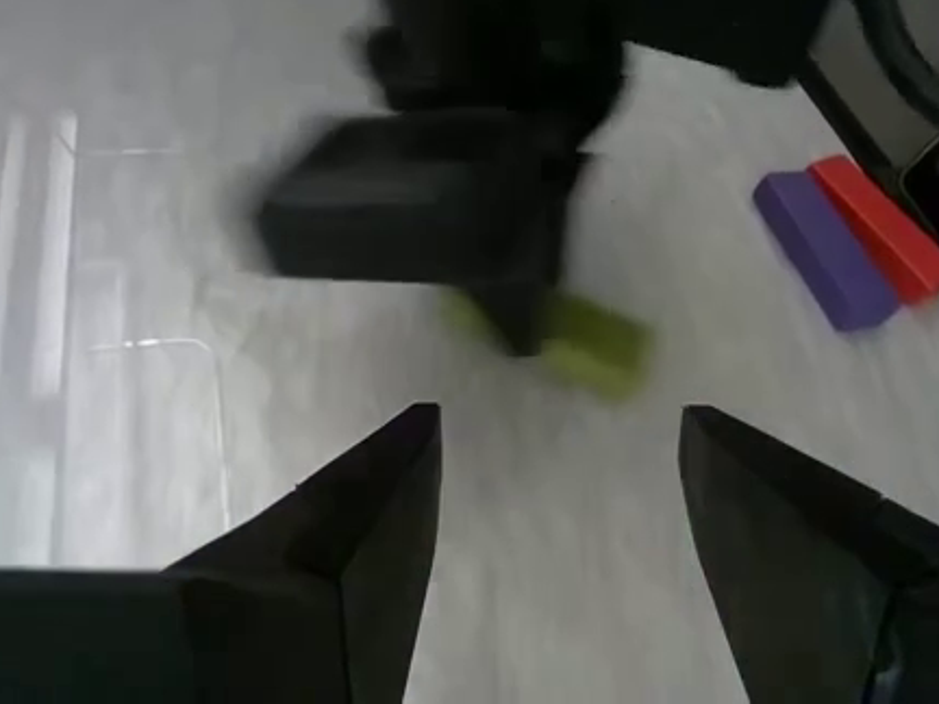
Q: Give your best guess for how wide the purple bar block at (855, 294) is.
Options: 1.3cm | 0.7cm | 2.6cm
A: 2.6cm
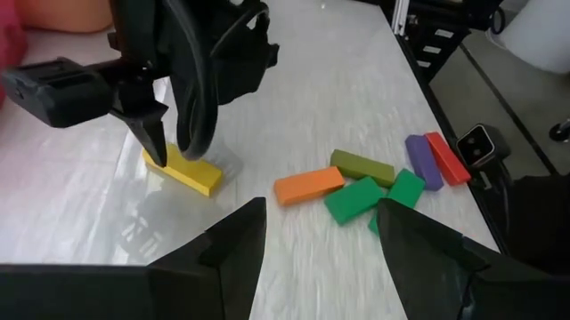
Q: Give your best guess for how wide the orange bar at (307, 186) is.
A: 2.8cm
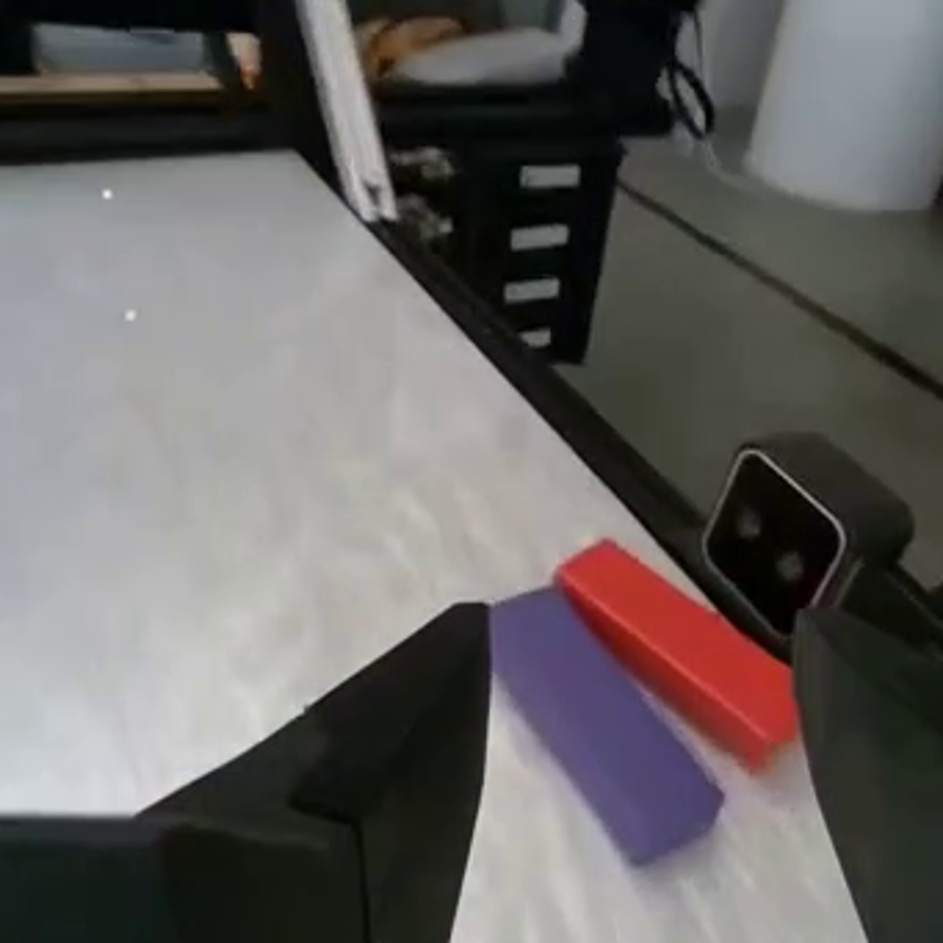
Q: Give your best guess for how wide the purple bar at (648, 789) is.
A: 2.6cm
